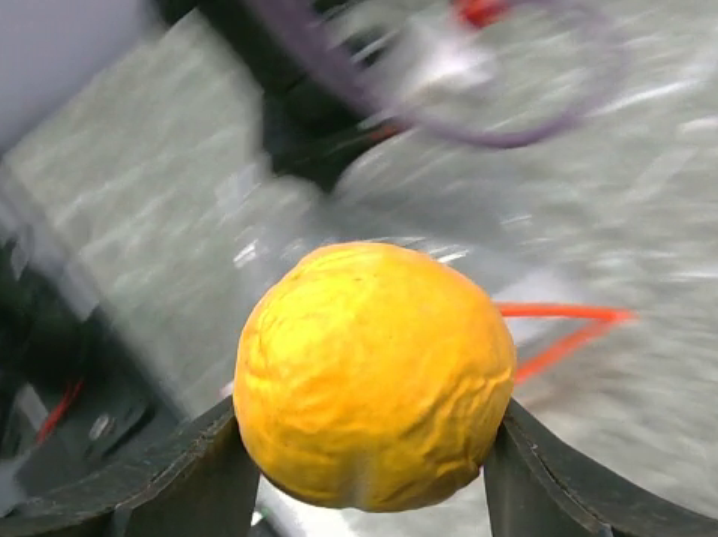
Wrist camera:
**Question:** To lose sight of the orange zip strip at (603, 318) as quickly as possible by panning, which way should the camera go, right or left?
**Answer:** left

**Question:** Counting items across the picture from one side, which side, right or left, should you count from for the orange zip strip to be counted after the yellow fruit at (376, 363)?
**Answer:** left

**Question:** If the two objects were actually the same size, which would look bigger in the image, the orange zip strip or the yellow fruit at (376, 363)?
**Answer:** the yellow fruit

